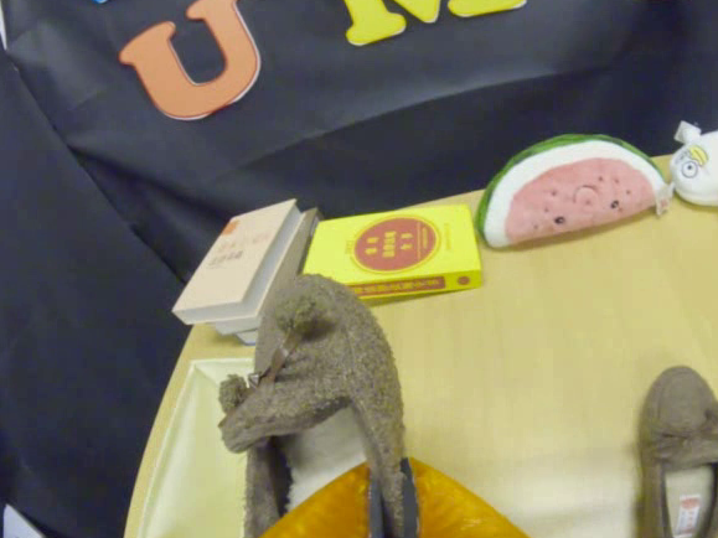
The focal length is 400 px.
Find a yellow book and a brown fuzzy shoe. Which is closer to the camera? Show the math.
Yellow book: pixel (397, 252), depth ~ 59.9 cm
Brown fuzzy shoe: pixel (683, 425), depth ~ 26.9 cm
Compare the depths: 26.9 < 59.9
Closer: brown fuzzy shoe
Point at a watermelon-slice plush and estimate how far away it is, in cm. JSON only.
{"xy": [584, 181], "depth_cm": 51.9}
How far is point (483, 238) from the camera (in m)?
0.66
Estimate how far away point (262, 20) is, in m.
0.59
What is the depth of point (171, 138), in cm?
77.3
